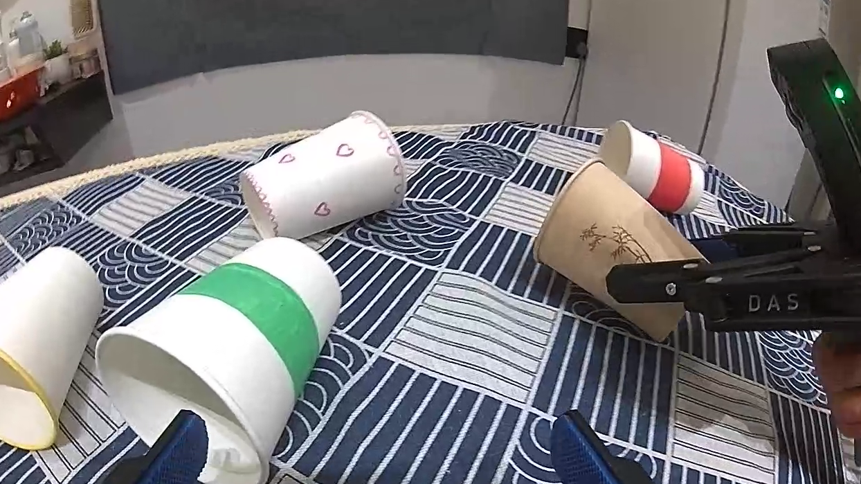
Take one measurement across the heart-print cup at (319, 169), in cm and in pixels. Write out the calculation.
Real size ≈ 5.8 cm
Opposite edges: (309, 137), (338, 225)
Apparent size = √((338 - 309)² + (225 - 137)²) = 93 px
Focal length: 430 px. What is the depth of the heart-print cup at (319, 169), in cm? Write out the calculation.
Distance = focal length · real size / apparent size = 430 · 5.8 / 93 = 26.8 cm
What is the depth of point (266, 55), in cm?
82.3
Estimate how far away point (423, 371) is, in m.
0.19
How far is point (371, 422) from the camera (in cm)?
17.1
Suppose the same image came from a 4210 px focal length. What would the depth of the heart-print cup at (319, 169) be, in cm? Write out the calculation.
Distance = focal length · real size / apparent size = 4210 · 5.8 / 93 = 262.6 cm
